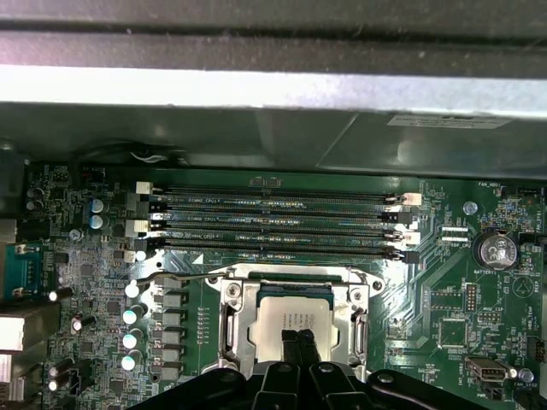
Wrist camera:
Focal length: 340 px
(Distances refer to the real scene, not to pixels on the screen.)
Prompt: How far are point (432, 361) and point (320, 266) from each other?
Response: about 8.5 cm

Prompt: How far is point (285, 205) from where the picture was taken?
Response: about 19.3 cm

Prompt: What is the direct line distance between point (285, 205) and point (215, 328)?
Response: about 8.2 cm

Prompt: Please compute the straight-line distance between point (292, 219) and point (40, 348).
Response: about 16.1 cm

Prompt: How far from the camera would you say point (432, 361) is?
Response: about 19.3 cm

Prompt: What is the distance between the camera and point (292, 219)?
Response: about 19.3 cm

